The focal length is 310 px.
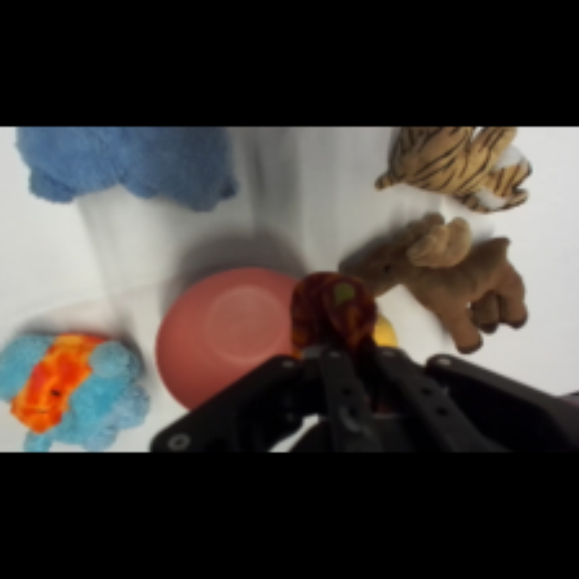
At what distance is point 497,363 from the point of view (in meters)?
0.449

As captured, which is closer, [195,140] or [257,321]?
[195,140]

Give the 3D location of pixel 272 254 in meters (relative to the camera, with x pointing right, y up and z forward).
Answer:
(-0.019, 0.042, 0.334)

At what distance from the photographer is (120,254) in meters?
0.308

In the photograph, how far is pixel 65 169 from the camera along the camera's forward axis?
0.706ft

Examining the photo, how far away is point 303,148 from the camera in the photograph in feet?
0.990

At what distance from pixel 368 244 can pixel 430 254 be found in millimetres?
70

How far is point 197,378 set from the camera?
33.5 centimetres

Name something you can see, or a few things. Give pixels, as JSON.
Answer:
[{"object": "red ball", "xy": [334, 314]}]

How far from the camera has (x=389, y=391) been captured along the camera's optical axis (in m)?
0.103

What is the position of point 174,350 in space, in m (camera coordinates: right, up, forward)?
(-0.115, -0.056, 0.310)

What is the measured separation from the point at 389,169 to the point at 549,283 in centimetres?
28.2

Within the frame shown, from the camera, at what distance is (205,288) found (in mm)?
313

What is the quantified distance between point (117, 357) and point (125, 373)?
0.023 metres

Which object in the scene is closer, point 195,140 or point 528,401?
point 528,401

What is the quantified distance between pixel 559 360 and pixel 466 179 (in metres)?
0.369

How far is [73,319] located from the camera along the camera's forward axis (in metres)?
0.322

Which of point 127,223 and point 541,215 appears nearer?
point 127,223
